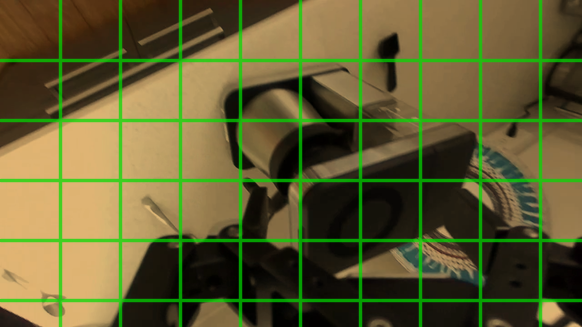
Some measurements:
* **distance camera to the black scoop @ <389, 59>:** 70 centimetres
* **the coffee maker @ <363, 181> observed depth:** 37 centimetres
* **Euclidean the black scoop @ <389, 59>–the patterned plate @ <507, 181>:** 46 centimetres
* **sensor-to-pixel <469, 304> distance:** 9 centimetres
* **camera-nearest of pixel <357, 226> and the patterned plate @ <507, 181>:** pixel <357, 226>
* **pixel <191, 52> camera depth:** 57 centimetres
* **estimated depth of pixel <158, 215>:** 66 centimetres
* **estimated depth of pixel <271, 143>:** 50 centimetres
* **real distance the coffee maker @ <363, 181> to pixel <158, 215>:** 46 centimetres
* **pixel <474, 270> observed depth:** 78 centimetres
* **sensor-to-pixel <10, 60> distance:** 118 centimetres
